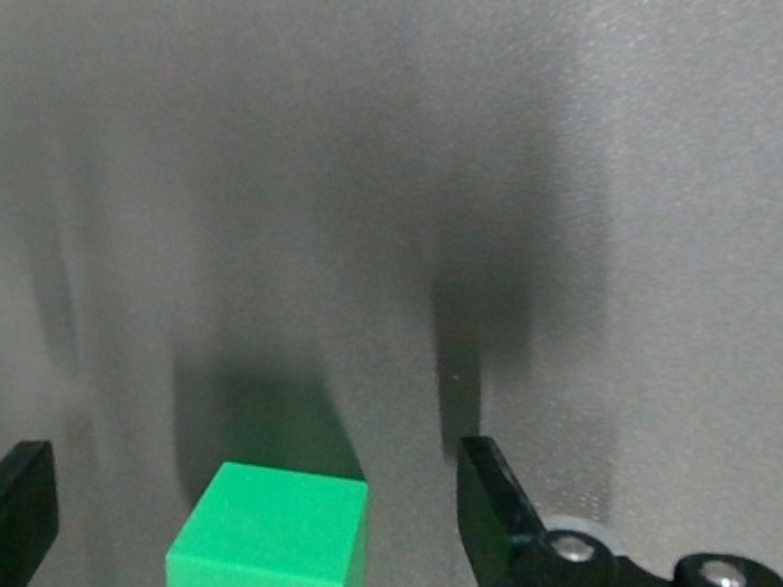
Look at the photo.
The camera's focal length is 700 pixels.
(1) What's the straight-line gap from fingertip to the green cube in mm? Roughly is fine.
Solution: Roughly 29 mm.
